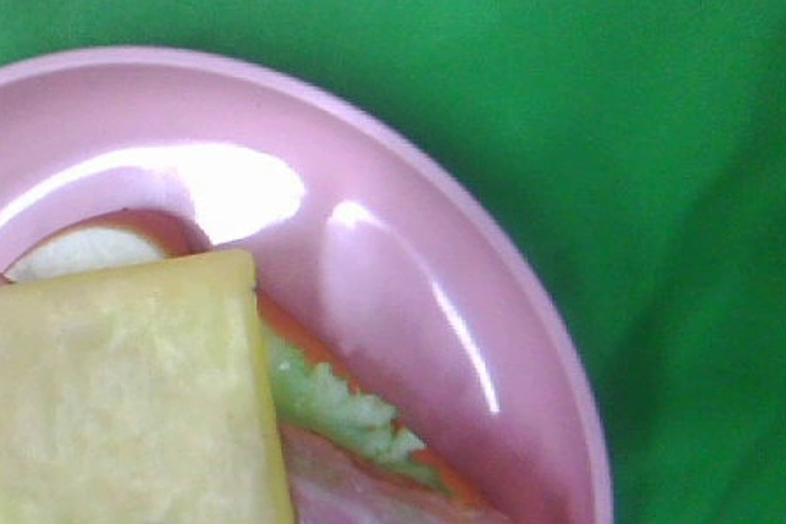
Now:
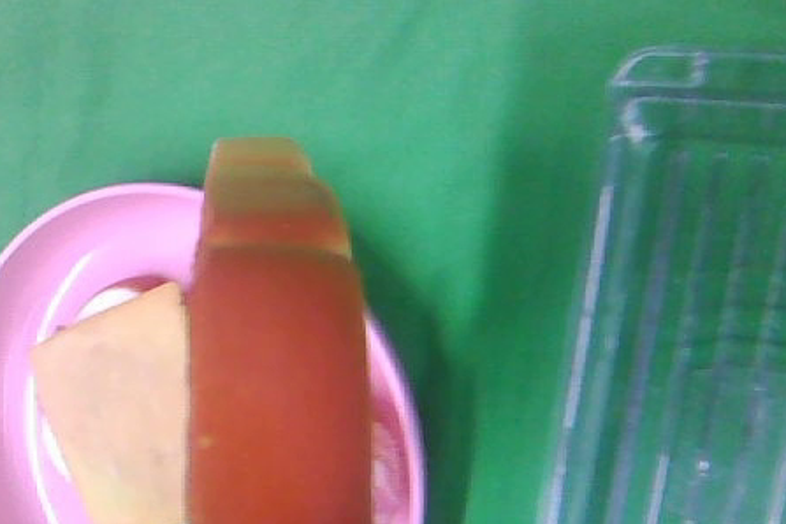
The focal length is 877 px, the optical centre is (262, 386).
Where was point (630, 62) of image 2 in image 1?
out of view
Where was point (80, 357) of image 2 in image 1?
[31, 340]
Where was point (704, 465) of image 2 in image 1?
out of view
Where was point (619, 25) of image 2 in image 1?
out of view
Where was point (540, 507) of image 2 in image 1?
out of view
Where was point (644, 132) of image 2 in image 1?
out of view
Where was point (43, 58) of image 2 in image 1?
out of view
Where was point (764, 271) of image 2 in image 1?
out of view
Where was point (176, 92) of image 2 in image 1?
out of view
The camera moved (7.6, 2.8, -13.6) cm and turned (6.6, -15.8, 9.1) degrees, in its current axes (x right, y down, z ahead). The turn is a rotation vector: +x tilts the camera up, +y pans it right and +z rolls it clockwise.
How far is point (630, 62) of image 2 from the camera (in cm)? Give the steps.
Same point in image 1: out of view, so can't triangulate
Depth ≈ 27.4 cm
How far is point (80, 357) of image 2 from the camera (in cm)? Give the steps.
Same point in image 1: (31, 340)
Lens distortion: small
With the camera's turn undone = (31, 340) rotated by (-6.6, 15.8, -9.1) degrees = (281, 458)
Parallax in x = 281 - 80 = 201 px
Pixels from centre = 281 - 262 = 19 px
Depth = (focal length × move right - pixels from centre × move ahead) / parallax = (877 × 7.6 - 19 × (-13.6)) / 201 = (6665.2 - (-258.4)) / 201 = 6923.6 / 201 = 34.4 cm
